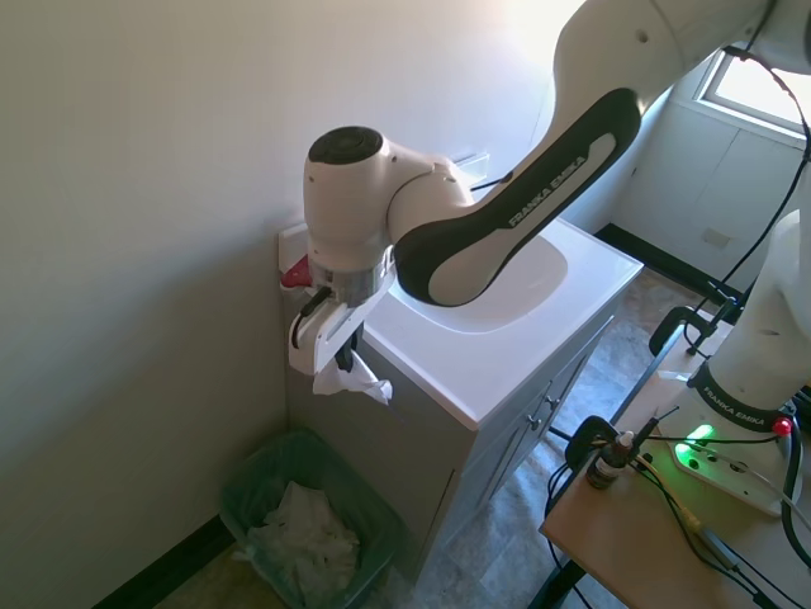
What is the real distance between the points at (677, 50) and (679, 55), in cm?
0.6
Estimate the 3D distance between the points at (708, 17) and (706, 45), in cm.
2.3
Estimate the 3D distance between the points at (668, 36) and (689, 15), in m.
0.019
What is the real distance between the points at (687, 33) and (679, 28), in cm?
0.8
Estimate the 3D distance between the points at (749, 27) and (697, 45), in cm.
6.7
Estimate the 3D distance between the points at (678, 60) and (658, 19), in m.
0.041
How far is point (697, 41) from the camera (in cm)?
41.4
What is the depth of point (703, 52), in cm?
42.6
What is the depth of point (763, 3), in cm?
41.5
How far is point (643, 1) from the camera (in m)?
0.414
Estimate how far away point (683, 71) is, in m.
0.437
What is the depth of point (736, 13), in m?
0.407
